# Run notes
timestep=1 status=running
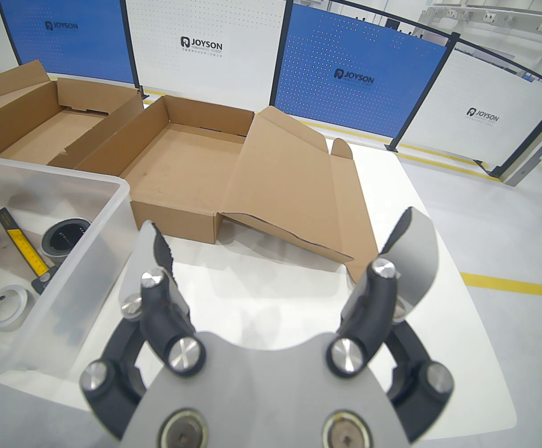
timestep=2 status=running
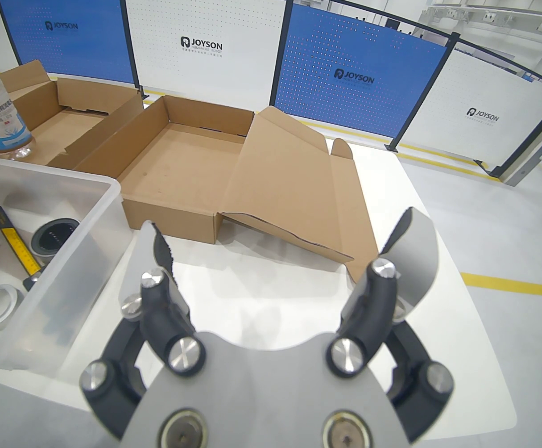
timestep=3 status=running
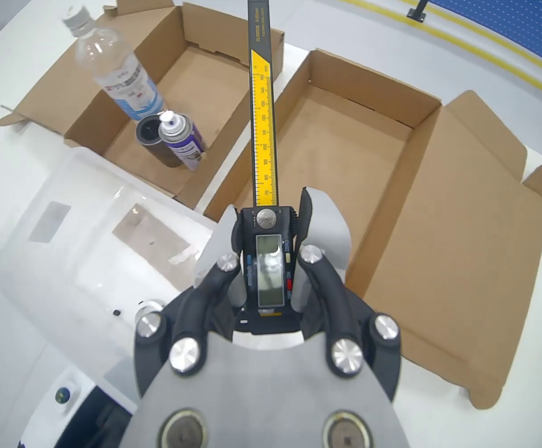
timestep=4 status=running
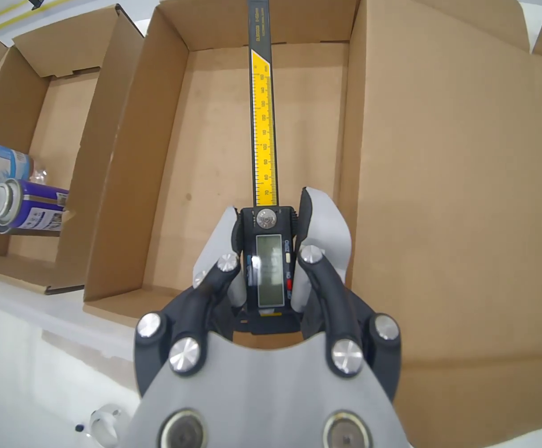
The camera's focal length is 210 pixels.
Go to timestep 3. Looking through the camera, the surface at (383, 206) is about 31 cm away.
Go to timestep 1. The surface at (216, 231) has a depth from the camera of 30 cm.
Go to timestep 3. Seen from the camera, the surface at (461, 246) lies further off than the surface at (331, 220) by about 18 cm.
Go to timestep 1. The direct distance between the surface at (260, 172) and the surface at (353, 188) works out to 22 cm.
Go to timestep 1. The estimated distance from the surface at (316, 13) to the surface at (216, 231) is 229 cm.
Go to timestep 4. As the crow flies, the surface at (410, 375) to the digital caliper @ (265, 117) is 19 cm.
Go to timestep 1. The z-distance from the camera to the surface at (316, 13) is 164 cm.
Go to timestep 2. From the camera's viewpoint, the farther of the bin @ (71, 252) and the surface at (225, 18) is the surface at (225, 18).
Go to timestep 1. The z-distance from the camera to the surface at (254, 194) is 32 cm.
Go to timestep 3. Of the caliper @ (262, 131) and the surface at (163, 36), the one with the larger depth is the surface at (163, 36).
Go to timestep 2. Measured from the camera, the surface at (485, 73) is 174 cm away.
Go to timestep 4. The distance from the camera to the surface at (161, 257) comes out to 24 cm.
